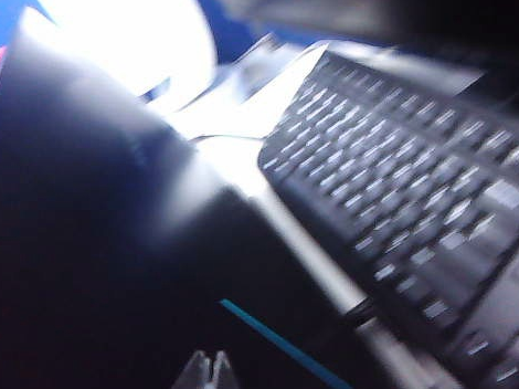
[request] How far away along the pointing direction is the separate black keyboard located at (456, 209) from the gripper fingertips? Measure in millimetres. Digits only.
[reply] 185
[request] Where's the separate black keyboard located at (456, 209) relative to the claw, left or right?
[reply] right
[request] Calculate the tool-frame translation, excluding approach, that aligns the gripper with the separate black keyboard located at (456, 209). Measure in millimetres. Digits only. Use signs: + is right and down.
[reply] (126, 101)
